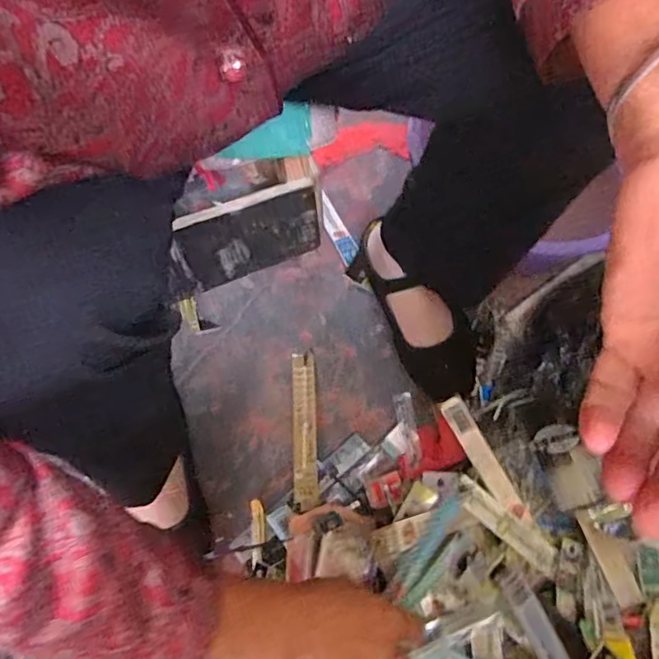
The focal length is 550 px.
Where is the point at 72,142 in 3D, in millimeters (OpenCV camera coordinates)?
(-83, -60, 186)

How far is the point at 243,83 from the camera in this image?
0.244 m

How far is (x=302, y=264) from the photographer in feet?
2.259

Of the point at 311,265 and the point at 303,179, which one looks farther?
the point at 311,265

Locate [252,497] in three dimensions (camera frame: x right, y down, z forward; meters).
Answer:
(-0.081, 0.179, 0.568)

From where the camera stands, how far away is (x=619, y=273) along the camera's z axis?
18.6cm

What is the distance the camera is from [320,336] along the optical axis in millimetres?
649

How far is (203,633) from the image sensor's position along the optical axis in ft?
0.989

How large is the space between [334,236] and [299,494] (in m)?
0.327

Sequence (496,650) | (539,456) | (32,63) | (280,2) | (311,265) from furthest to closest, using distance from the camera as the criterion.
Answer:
(311,265)
(539,456)
(496,650)
(280,2)
(32,63)

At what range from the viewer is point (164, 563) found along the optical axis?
29.1 centimetres

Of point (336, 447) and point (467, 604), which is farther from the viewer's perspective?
point (336, 447)

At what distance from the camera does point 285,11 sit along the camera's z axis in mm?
223

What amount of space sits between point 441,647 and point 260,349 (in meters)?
0.366

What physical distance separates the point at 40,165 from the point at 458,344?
50.2 centimetres

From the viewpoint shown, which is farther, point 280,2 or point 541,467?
point 541,467

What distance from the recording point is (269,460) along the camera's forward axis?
0.589 m

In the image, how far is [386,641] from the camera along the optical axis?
15.38 inches

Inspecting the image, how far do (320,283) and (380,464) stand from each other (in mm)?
234

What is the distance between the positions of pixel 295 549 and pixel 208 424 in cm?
17.3

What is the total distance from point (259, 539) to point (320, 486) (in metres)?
0.082

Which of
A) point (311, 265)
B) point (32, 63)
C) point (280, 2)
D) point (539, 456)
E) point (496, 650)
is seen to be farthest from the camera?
point (311, 265)

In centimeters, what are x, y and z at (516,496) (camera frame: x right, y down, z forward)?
(18.2, 16.3, 51.2)
